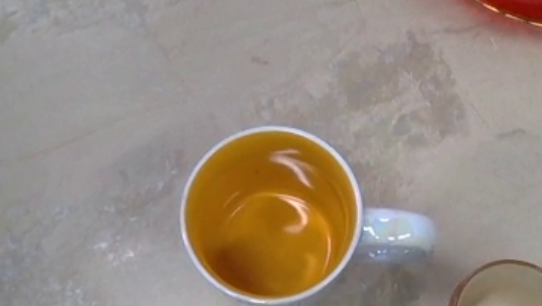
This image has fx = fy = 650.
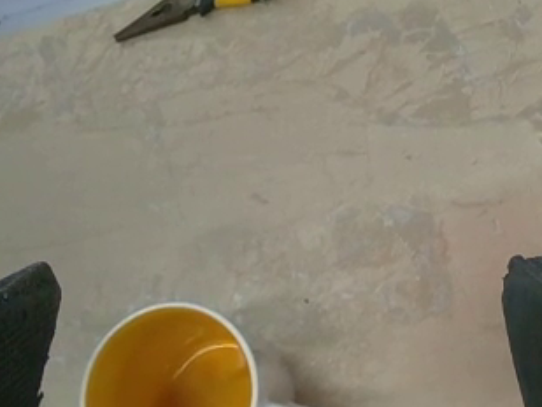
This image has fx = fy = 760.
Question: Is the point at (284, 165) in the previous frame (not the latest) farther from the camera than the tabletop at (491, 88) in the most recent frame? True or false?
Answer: false

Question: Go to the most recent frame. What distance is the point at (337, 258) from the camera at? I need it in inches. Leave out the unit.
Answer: 19

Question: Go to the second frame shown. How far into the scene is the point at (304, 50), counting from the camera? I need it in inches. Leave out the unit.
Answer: 21

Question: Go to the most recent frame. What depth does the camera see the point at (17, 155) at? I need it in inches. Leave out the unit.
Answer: 22

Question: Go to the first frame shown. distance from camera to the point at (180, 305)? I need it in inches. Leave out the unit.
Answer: 16

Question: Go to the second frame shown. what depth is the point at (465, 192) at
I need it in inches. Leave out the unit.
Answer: 19

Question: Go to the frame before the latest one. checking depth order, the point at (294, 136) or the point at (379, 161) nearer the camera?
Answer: point at (294, 136)

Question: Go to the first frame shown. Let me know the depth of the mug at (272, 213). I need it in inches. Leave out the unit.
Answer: 17

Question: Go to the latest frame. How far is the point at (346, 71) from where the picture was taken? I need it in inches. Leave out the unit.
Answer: 21

